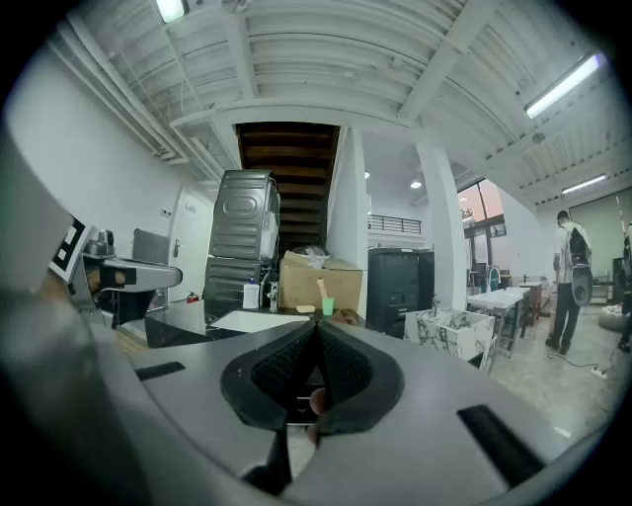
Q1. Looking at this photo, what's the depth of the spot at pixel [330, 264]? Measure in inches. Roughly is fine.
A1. Around 44 in.

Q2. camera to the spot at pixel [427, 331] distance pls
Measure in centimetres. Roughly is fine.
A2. Around 73 cm.

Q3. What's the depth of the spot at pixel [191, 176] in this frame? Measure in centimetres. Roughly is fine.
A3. Around 220 cm.

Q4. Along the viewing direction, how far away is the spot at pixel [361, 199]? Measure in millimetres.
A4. Around 1287 mm.

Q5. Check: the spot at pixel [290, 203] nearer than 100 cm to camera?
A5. No.

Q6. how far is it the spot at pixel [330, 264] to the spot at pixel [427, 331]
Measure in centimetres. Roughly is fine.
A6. Around 80 cm.

